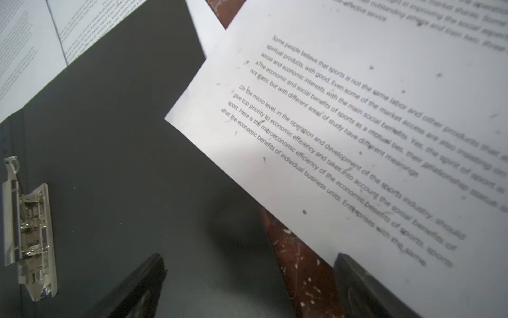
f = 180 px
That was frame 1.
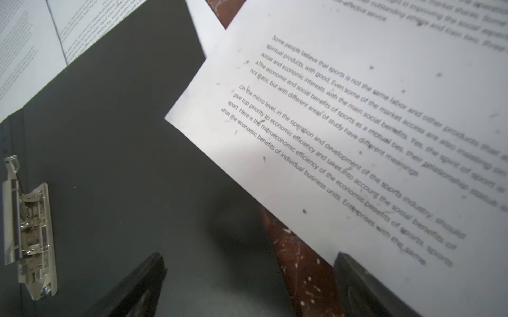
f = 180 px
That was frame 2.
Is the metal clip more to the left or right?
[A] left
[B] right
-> [A]
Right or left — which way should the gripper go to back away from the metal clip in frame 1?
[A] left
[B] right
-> [B]
